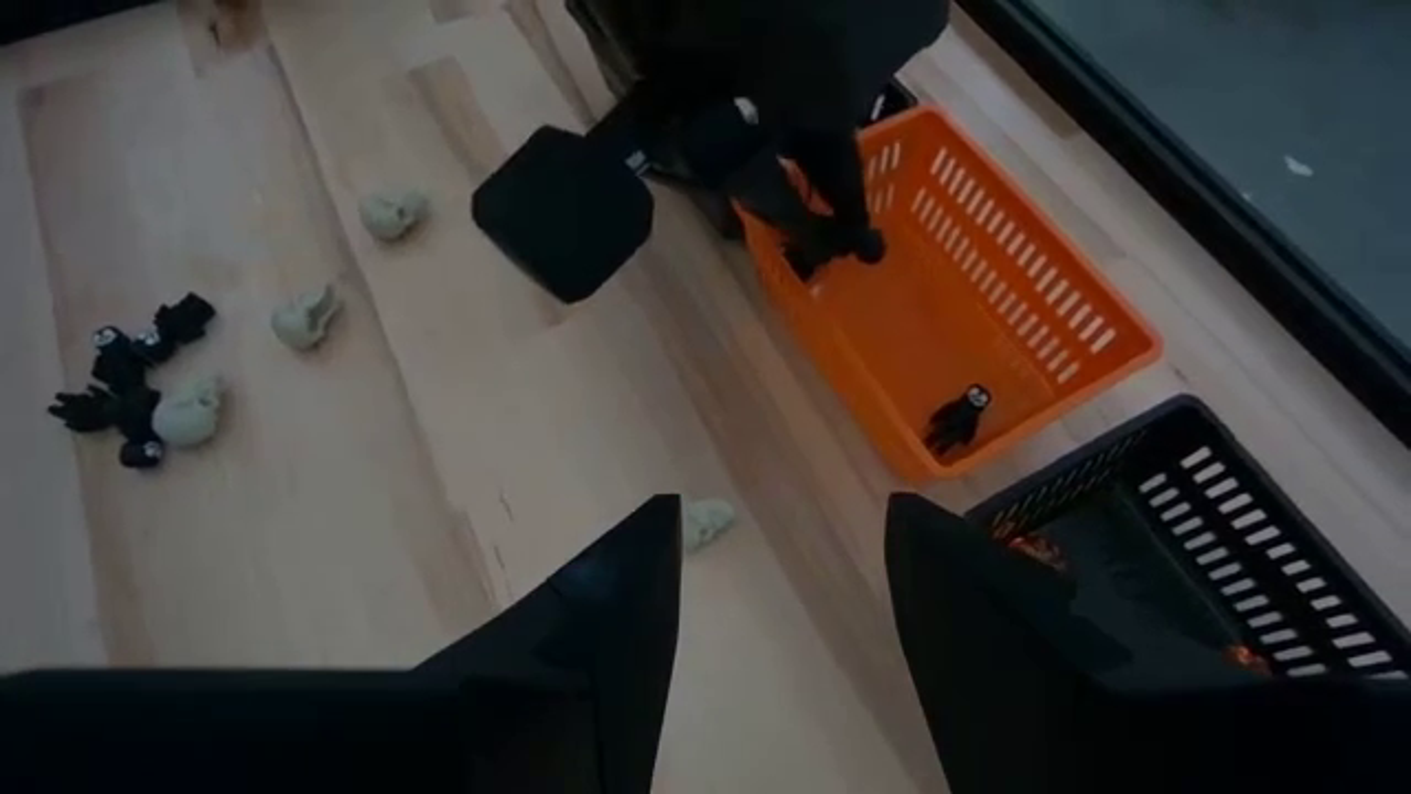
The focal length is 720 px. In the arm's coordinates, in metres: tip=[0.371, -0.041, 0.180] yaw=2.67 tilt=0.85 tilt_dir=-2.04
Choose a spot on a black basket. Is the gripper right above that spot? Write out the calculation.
Black basket: at (1169, 466)
Where the gripper would land: (740, 680)
Gap right in the picture ≈ 0.173 m
Gap up in the picture ≈ 0.077 m
Picture right, in the arm's axes = (cos(yaw), sin(yaw)) = (cos(2.67), sin(2.67)) = (-0.891, 0.454)
Picture up, in the arm's axes = (-sin(yaw), cos(yaw)) = (-0.454, -0.891)
Move = gap right × picture right + gap up × picture up = 0.173 × (-0.891, 0.454) + 0.077 × (-0.454, -0.891) = (-0.189, 0.010) m
Goal = tip + move = (0.371, -0.041) + (-0.189, 0.010) = (0.182, -0.031) m
Distance to move = √((-0.189)² + 0.010²) = 0.189 m
Lined up (within 0.02 m)? 0.189 ≥ 0.02, so no
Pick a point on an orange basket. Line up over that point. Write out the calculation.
Orange basket: at (982, 307)
Where the gripper would land: (740, 680)
Gap right in the picture ≈ 0.121 m
Gap up in the picture ≈ 0.170 m
Picture right, in the arm's axes = (cos(yaw), sin(yaw)) = (cos(2.67), sin(2.67)) = (-0.891, 0.454)
Picture up, in the arm's axes = (-sin(yaw), cos(yaw)) = (-0.454, -0.891)
Move = gap right × picture right + gap up × picture up = 0.121 × (-0.891, 0.454) + 0.170 × (-0.454, -0.891) = (-0.185, -0.097) m
Goal = tip + move = (0.371, -0.041) + (-0.185, -0.097) = (0.186, -0.138) m
Distance to move = √((-0.185)² + (-0.097)²) = 0.209 m
Lined up before the move (within 0.02 m)? 0.209 ≥ 0.02, so no
